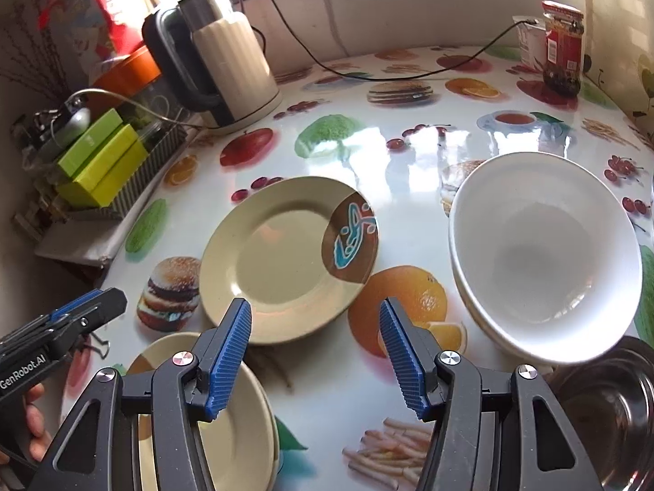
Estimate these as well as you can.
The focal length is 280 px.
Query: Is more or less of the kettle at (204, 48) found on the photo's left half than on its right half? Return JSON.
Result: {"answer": "more"}
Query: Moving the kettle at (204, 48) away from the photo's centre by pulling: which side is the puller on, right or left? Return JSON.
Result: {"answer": "left"}
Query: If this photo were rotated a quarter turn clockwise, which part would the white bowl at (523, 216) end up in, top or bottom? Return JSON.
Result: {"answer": "bottom"}
